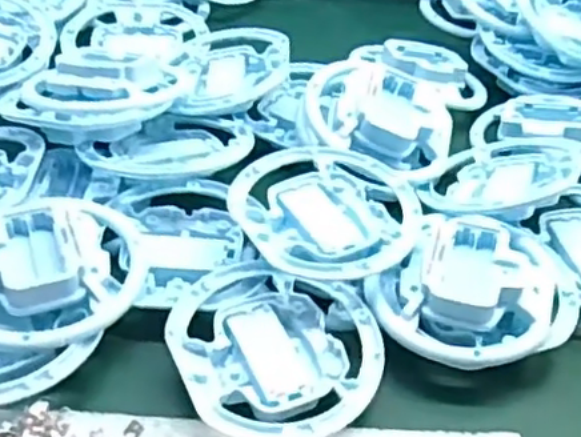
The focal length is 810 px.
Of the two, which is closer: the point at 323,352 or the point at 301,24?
the point at 323,352

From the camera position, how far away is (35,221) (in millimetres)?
436

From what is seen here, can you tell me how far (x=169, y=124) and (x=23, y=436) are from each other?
0.804 ft

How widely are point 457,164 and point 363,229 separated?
0.379 ft

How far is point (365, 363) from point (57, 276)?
158mm

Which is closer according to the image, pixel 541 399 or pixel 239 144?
pixel 541 399

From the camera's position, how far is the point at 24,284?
0.399 metres

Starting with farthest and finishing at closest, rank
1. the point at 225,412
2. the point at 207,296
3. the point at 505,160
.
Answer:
1. the point at 505,160
2. the point at 207,296
3. the point at 225,412

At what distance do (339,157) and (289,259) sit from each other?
0.092 m

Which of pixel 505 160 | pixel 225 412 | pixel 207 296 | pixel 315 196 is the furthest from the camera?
pixel 505 160

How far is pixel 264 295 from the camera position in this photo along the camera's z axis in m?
0.429

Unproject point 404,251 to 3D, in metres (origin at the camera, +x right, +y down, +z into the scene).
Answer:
(0.061, 0.018, 0.431)

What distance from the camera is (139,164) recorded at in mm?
495

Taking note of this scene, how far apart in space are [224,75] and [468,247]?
226 millimetres

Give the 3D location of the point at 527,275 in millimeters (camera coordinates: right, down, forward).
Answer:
(126, 30, 424)

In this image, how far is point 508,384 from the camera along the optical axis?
1.415ft

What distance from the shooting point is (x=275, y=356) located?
0.408 m

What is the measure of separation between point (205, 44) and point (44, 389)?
31.7 centimetres

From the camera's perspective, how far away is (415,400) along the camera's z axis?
42.0 cm

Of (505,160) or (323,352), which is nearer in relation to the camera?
(323,352)

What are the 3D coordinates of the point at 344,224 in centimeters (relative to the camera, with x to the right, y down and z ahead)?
(3.1, 0.3, 45.6)

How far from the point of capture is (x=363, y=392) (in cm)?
38.4

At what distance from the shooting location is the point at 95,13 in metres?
0.647
